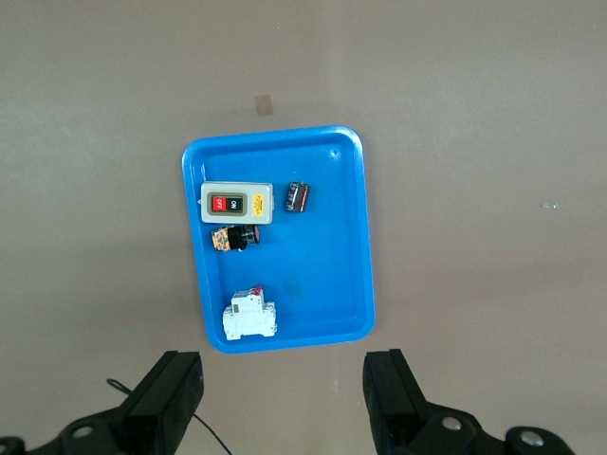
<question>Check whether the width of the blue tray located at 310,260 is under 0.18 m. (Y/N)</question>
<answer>N</answer>
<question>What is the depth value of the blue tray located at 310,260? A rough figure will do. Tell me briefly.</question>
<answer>I'd estimate 0.58 m.</answer>
